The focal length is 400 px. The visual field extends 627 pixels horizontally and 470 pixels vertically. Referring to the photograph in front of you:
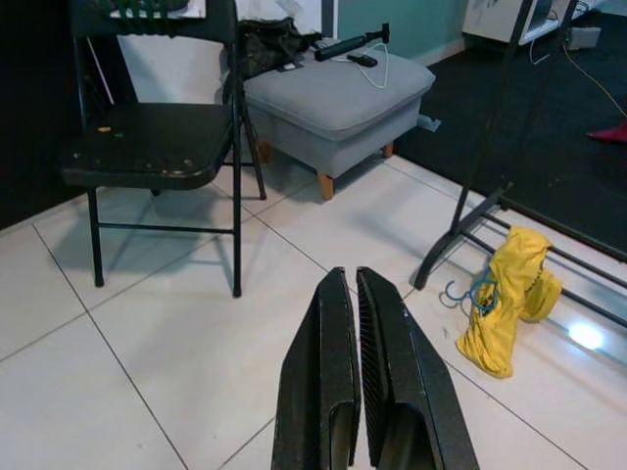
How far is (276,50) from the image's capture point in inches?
49.14

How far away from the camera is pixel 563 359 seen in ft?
3.076

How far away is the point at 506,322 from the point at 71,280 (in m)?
1.139

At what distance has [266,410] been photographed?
0.853 meters

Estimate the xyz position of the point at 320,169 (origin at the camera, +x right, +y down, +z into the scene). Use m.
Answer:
(0.013, -0.189, 1.225)

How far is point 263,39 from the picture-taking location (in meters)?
1.237

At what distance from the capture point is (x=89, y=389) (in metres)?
0.888

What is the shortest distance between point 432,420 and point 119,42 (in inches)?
50.46

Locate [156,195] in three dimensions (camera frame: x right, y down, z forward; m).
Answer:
(-0.548, -0.125, 1.361)

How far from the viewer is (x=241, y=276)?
110.9 cm

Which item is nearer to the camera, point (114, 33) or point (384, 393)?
point (384, 393)

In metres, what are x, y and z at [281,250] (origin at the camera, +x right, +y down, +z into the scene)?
(-0.103, 0.054, 1.180)

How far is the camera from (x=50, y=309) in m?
1.033

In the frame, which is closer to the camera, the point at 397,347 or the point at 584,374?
the point at 397,347

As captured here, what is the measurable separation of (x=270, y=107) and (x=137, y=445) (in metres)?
0.919

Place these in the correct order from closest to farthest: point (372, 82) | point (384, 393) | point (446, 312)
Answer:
point (384, 393) → point (446, 312) → point (372, 82)

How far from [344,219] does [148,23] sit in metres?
0.744

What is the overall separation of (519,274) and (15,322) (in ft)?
4.128

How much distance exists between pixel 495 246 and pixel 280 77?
0.820 metres

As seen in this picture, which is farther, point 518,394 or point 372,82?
point 372,82

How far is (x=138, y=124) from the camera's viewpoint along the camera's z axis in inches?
38.75

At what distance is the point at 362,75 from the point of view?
1.236m

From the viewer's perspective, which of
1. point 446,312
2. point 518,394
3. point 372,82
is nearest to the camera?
point 518,394
